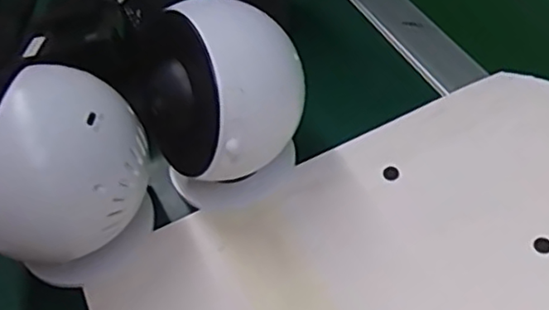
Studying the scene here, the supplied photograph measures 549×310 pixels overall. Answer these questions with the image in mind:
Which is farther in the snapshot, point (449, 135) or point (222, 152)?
point (449, 135)

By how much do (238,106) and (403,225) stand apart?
5.19 inches

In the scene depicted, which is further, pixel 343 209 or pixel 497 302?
pixel 343 209

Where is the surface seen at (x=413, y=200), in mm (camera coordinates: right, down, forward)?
(88, 29, 399)

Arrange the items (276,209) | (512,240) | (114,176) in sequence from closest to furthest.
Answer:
(114,176)
(512,240)
(276,209)

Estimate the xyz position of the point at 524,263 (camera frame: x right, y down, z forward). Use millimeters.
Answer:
(144, 63, 361)

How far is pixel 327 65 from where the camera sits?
470mm

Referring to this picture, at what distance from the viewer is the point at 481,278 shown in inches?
14.16

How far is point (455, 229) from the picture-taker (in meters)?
0.381

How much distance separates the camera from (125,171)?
33.9 centimetres

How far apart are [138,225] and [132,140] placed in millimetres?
82

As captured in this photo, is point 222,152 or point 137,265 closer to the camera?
point 222,152

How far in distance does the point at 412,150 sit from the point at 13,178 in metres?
0.247

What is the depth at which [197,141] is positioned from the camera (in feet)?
1.174

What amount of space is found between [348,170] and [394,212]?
0.141ft

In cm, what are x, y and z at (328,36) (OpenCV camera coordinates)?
(4.1, -9.0, 48.1)

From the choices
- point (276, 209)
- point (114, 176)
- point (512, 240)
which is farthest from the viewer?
point (276, 209)

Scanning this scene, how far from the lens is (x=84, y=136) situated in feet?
1.053

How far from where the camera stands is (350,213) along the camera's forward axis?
396 mm

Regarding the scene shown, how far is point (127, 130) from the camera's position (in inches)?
13.54

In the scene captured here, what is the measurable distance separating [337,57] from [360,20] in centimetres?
4.0

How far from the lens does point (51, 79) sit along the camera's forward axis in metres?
0.339

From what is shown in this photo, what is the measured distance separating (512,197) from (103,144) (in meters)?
0.245
